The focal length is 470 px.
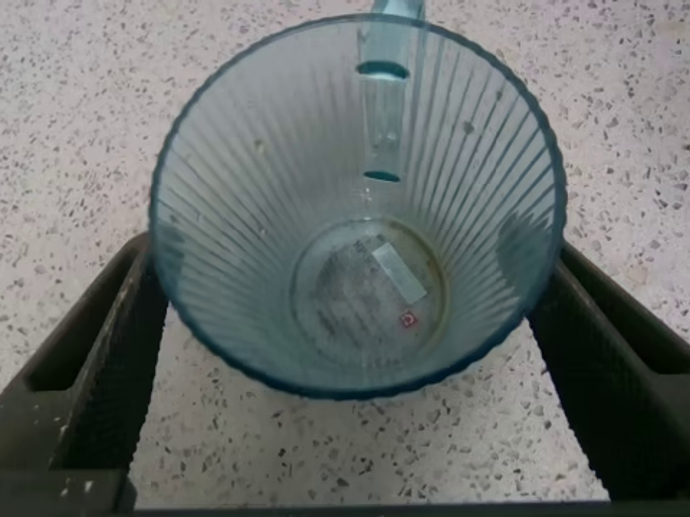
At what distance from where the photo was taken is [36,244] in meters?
0.22

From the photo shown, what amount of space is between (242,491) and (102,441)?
0.386 feet

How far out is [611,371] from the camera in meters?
0.09

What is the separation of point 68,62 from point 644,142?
0.29m

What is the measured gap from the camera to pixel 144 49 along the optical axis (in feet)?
0.81

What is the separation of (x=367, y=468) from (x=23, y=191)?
21.5cm

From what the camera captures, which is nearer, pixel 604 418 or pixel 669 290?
pixel 604 418

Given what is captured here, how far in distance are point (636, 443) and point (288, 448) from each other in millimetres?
129

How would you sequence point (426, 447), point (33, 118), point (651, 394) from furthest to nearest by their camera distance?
point (33, 118) → point (426, 447) → point (651, 394)

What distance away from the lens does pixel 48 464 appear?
0.06 m

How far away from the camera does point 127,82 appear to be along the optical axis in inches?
9.49

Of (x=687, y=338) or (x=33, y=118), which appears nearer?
(x=687, y=338)

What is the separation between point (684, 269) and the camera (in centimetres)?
18.9

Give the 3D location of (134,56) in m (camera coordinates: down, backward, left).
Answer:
(-0.112, -0.246, 0.117)

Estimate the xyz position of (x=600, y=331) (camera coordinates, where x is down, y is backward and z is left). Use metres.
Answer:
(0.013, -0.089, -0.047)

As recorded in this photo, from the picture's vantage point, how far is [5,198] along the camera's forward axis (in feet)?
0.74

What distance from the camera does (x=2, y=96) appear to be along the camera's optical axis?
247 millimetres

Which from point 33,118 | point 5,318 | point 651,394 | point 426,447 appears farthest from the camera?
point 33,118

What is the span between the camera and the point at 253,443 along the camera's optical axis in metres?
0.18

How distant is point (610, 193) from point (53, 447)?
0.693 ft

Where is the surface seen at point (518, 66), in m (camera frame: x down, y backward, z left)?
(-0.089, -0.223, -0.080)

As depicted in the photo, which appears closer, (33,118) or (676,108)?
(676,108)

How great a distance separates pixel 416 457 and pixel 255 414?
0.06 metres
